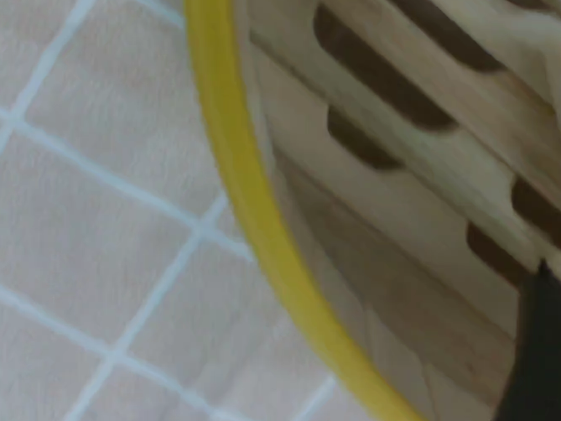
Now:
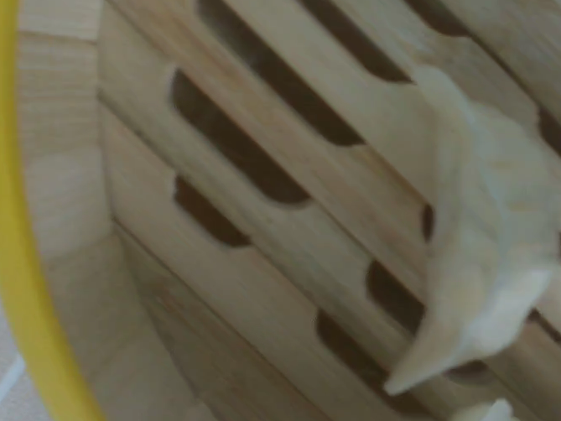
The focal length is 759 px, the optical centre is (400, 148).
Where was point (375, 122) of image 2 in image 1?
[515, 50]
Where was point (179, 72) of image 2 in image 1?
[322, 8]
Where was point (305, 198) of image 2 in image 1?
[453, 124]
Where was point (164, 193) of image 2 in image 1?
[320, 125]
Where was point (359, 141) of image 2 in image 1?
[501, 68]
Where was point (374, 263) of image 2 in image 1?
[519, 181]
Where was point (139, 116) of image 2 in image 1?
[292, 54]
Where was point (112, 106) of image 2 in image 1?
[266, 45]
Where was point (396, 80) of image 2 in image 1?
[537, 8]
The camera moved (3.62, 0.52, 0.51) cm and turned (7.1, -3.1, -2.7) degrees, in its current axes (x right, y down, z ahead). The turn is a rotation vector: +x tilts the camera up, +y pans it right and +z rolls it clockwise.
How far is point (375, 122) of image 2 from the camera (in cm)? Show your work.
Same point in image 1: (515, 50)
Lens distortion: small
With the camera's turn undone = (515, 50) rotated by (-7.1, 3.1, 2.7) degrees = (559, 151)
Shift in x = 559 − 375 = 184 px
Pixels from centre = 559 − 400 = 159 px
Depth = (focal length × move right − pixels from centre × move ahead) / shift = (759 × 3.62 − 159 × 0.51) / 184 = (2747.58 − 81.09) / 184 = 2666.49 / 184 = 14.5 cm
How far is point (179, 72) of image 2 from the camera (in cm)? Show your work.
Same point in image 1: (322, 8)
Lens distortion: small
With the camera's turn undone = (322, 8) rotated by (-7.1, 3.1, 2.7) degrees = (369, 101)
Shift in x = 369 − 179 = 190 px
Pixels from centre = 369 − 400 = -31 px
Depth = (focal length × move right − pixels from centre × move ahead) / shift = (759 × 3.62 − (-31) × 0.51) / 190 = (2747.58 − (-15.81)) / 190 = 2763.39 / 190 = 14.5 cm
